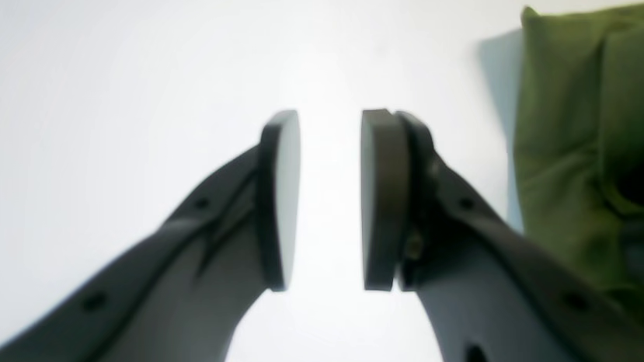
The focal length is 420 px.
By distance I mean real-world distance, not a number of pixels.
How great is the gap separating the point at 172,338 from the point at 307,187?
6.92 inches

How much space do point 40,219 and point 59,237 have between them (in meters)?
0.020

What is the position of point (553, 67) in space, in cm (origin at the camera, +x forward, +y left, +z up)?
(20.9, -11.9, 5.8)

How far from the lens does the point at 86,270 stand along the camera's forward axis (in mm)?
259

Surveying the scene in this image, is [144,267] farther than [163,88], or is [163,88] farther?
[163,88]

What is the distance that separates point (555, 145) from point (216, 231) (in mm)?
191

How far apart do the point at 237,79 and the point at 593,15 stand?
204mm

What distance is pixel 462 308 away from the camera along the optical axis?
0.081 metres

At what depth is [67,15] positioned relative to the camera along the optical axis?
0.315 metres

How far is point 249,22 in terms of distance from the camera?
10.94 inches

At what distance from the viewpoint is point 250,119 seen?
0.260 m

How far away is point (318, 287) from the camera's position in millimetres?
229

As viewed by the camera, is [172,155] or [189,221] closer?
[189,221]

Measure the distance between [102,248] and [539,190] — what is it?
0.249 meters

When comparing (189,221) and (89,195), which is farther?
(89,195)

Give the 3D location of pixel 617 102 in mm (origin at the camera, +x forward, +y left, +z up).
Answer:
(186, -136, 36)

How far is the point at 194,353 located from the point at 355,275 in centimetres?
15.6

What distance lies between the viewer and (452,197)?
8.6 cm

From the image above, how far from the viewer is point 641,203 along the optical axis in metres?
0.191

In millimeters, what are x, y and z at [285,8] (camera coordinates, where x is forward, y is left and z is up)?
(275, 24, 113)

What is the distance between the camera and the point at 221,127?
0.864 ft
